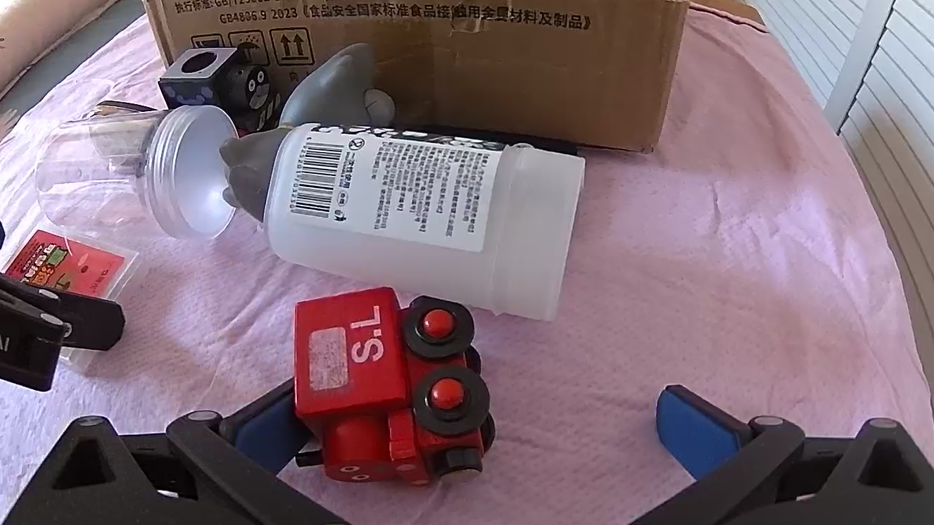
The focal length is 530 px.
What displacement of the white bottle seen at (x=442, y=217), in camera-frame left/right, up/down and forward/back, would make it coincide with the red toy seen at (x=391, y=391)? Left 1.2 cm; down 4.1 cm; back 0.7 cm
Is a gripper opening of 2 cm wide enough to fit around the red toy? No
